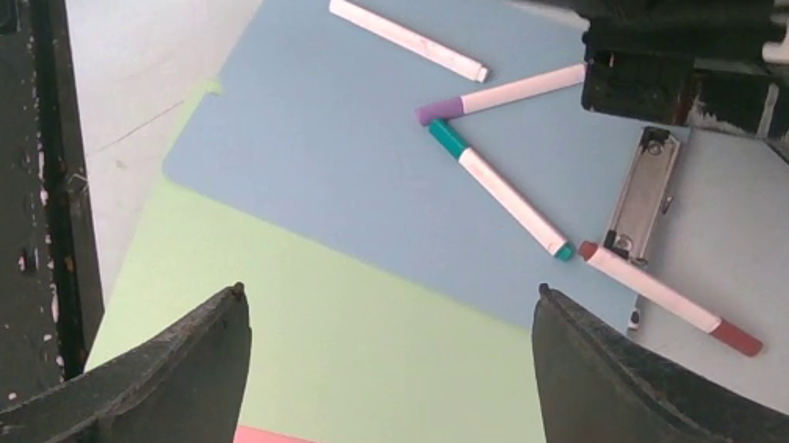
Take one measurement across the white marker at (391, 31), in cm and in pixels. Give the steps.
Actual size ≈ 12.2 cm
Edges: (331, 3), (485, 76)
Size in the image = √((485 − 331)² + (76 − 3)²) = 170 px
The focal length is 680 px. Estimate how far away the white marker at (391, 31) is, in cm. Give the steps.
Distance = focal length × actual size ÷ size in the image = 680 × 12.2 ÷ 170 = 48.8 cm
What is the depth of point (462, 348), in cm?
39.7
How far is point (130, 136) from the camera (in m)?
0.456
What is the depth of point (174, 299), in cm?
41.4
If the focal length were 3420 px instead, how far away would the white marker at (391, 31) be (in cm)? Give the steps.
Distance = focal length × actual size ÷ size in the image = 3420 × 12.2 ÷ 170 = 245.4 cm
